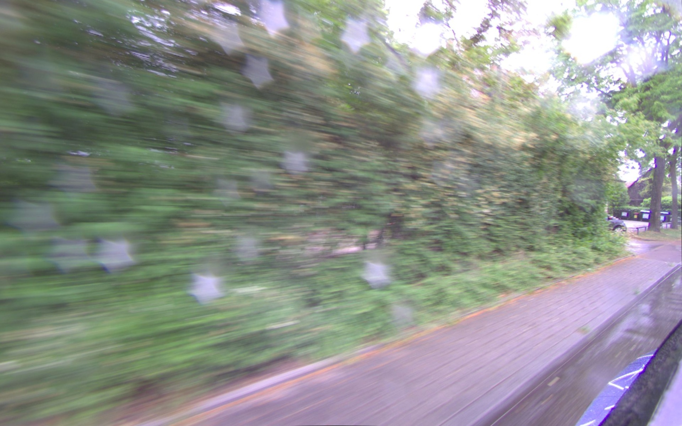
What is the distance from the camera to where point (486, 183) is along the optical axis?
6.04 m

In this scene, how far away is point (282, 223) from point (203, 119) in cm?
117

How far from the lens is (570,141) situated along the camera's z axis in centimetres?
738

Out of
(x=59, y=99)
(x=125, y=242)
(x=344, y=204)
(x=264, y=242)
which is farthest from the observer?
(x=344, y=204)

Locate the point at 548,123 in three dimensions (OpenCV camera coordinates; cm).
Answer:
(412, -160, 684)

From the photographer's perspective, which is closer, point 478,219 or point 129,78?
point 129,78

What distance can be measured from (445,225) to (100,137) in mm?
4615

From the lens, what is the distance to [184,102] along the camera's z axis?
2.60 metres

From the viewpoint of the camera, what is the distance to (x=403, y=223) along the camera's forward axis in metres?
4.89

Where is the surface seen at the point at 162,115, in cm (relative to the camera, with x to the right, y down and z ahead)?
(-129, -67, 262)

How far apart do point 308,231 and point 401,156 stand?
1.86m

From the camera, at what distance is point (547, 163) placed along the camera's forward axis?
7.43 metres

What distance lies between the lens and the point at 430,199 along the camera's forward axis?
201 inches

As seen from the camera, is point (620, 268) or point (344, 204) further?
point (620, 268)

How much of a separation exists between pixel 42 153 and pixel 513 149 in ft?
22.0

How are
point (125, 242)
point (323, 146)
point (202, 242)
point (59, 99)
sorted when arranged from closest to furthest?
point (59, 99), point (125, 242), point (202, 242), point (323, 146)

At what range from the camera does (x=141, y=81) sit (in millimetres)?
2399

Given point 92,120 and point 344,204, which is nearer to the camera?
point 92,120

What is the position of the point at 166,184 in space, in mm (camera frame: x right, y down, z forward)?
(-1301, -178, 2697)

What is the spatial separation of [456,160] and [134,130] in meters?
4.48

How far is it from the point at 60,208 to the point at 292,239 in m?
1.84

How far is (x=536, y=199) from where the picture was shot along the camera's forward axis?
25.6 ft

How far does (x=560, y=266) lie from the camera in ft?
22.3
